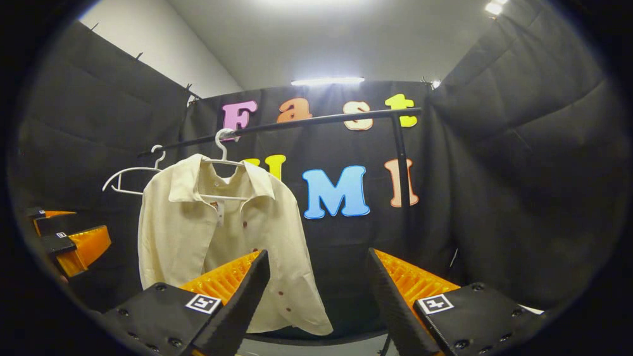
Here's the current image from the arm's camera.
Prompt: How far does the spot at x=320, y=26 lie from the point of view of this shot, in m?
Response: 1.736m

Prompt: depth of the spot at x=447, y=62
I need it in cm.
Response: 210.6cm

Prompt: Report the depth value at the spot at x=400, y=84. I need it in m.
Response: 1.193m

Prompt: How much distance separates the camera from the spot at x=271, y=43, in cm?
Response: 200.6cm

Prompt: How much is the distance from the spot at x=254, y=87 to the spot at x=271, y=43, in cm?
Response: 113.6cm

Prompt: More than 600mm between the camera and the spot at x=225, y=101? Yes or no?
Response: yes

